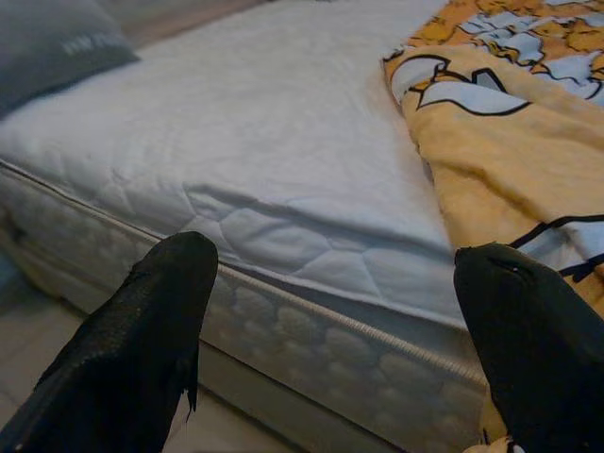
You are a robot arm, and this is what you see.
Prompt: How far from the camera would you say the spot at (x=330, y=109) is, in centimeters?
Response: 60.5 cm.

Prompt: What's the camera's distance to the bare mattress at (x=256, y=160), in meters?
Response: 0.515 m.

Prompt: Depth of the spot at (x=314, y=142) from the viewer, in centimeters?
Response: 53.1 cm.

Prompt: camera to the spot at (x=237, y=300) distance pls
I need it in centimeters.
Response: 50.6 cm.

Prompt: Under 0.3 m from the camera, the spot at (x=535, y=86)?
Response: No.

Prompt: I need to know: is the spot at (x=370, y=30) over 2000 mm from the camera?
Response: No.

